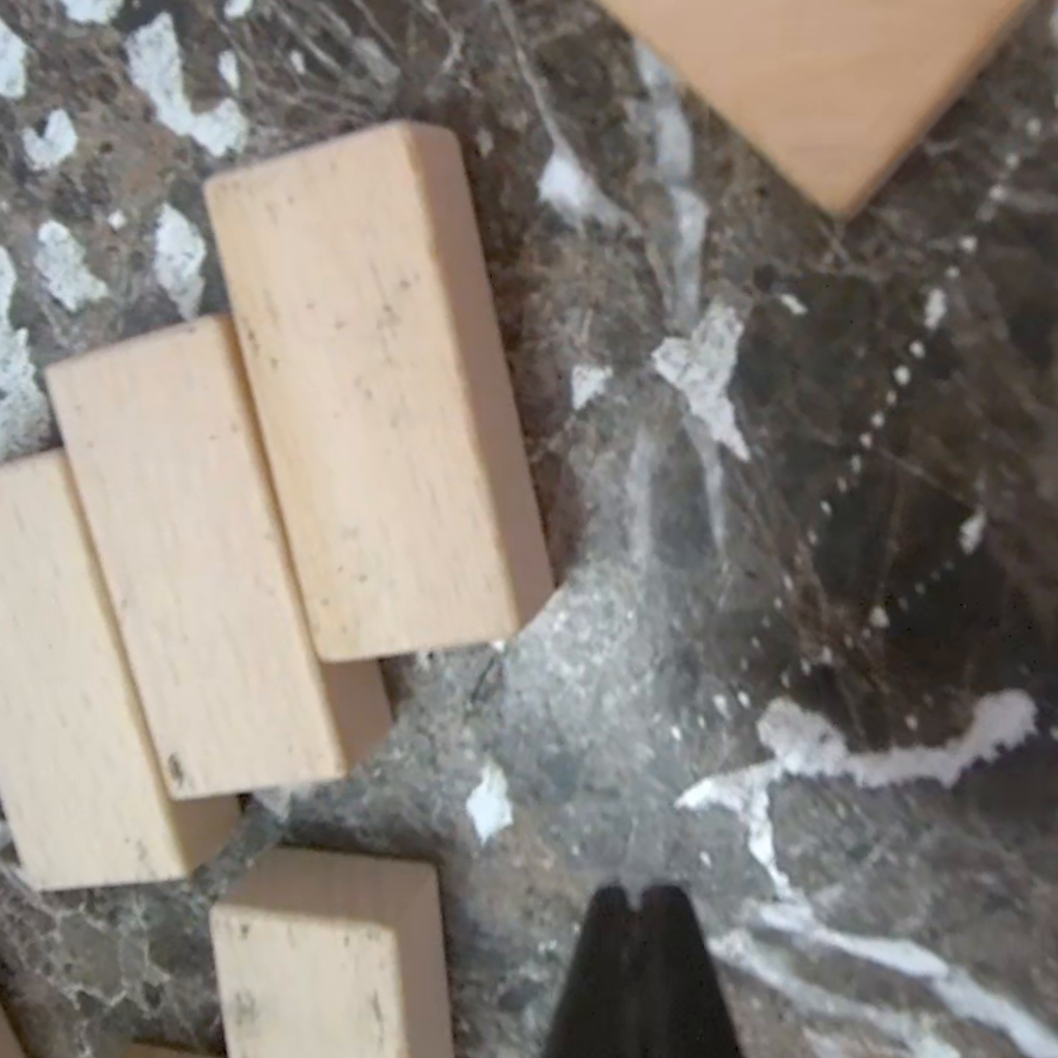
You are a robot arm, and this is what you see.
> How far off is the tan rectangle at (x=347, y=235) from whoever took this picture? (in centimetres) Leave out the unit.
11.3
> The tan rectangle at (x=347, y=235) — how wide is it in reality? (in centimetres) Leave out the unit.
3.2
